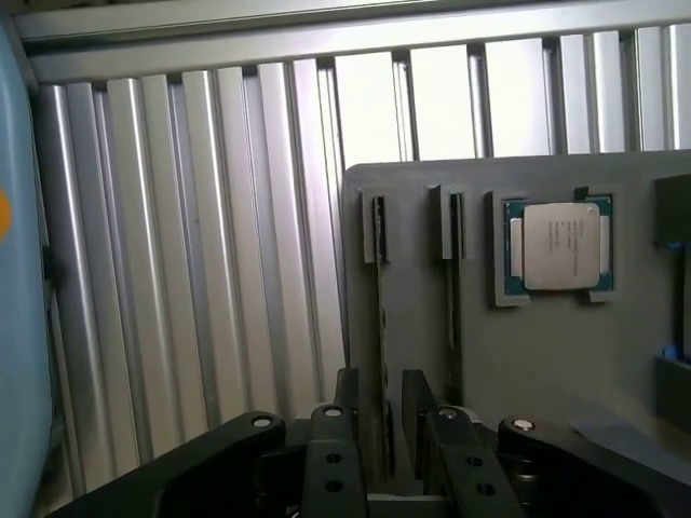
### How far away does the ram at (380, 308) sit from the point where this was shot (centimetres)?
It's roughly 21.9 centimetres from the lens.

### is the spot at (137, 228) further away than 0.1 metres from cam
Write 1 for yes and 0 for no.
1

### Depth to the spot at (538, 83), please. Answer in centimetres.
It's roughly 22.6 centimetres from the lens.

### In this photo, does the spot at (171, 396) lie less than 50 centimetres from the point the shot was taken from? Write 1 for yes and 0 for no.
1

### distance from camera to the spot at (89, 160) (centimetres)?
The camera is 23.3 centimetres from the spot at (89, 160).

